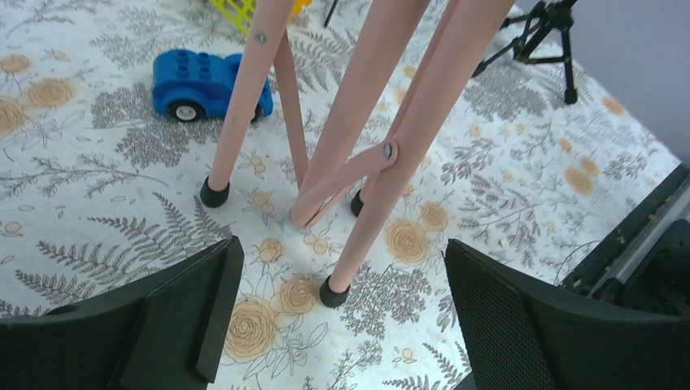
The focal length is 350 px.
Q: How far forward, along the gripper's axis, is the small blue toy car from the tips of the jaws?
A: About 16.9 cm, forward only.
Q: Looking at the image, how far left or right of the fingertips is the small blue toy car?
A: From here, 11.8 cm to the left.
